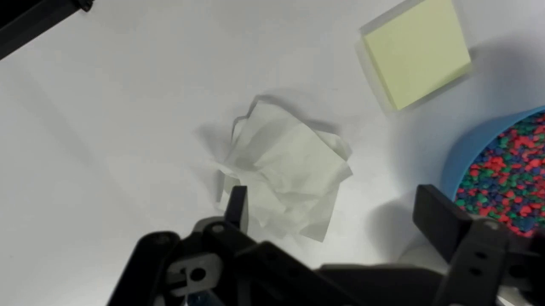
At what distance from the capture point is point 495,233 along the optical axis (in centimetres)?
11.0

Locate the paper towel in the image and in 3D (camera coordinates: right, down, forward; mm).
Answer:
(289, 170), at (17, 17, 332)

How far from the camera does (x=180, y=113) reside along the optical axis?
1.011 ft

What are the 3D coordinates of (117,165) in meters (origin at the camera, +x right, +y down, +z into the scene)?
(-0.162, 0.010, 0.325)

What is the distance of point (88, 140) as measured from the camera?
1.030 ft

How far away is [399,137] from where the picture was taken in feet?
1.077

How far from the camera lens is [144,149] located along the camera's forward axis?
0.320 meters

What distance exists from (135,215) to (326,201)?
0.699 ft

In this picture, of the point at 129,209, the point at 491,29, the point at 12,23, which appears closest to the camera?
the point at 12,23

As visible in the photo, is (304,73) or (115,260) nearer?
(304,73)

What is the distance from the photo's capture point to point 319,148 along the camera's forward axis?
12.78 inches

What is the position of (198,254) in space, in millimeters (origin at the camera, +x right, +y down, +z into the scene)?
(-27, 36, 112)

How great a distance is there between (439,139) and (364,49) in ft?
0.422

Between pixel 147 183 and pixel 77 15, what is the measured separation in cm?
16.9

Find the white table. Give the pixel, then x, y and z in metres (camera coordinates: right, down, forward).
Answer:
(140,76), at (-0.125, -0.074, 0.294)

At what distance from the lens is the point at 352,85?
1.002ft

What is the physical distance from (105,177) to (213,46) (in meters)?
0.178

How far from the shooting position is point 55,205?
33.9cm

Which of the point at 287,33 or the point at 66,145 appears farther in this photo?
the point at 66,145
